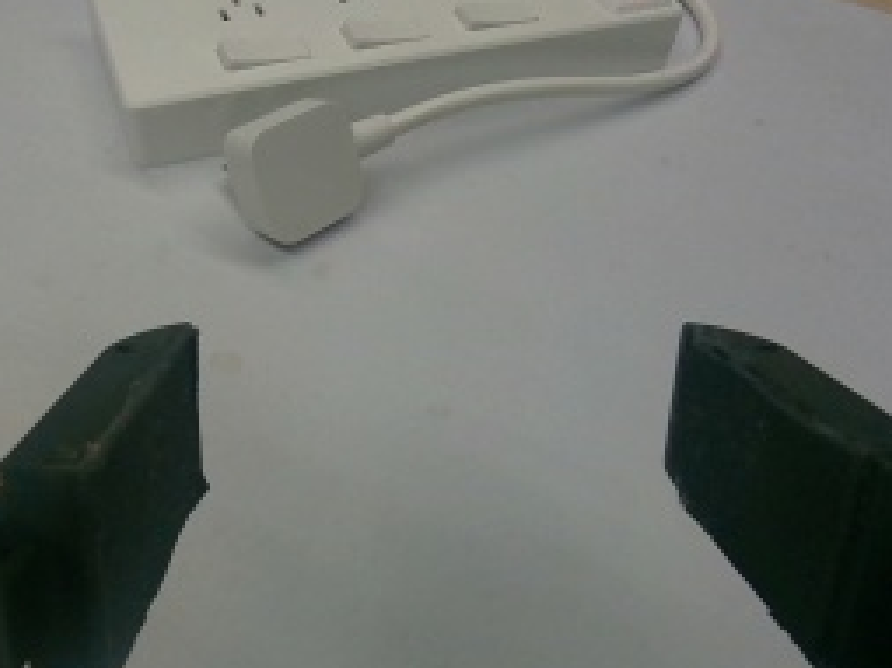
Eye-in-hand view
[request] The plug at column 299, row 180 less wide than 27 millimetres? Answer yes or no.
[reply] No
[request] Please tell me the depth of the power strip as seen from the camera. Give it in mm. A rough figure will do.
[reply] 267
